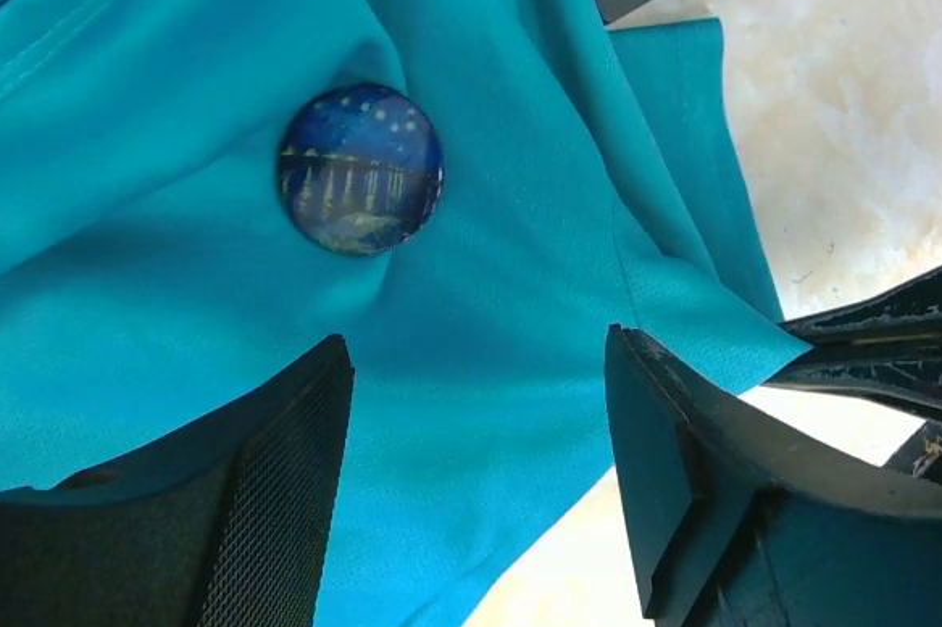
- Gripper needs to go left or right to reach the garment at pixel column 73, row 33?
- With the gripper as reference, the garment at pixel column 73, row 33 sits to the left.
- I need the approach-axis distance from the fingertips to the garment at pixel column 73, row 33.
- The approach-axis offset between the TCP and the garment at pixel column 73, row 33 is 6.0 cm.
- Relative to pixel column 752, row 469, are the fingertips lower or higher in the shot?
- In the shot, the fingertips appear higher than pixel column 752, row 469.
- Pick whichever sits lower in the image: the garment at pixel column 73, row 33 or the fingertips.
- In the image, the fingertips appear lower than the garment at pixel column 73, row 33.
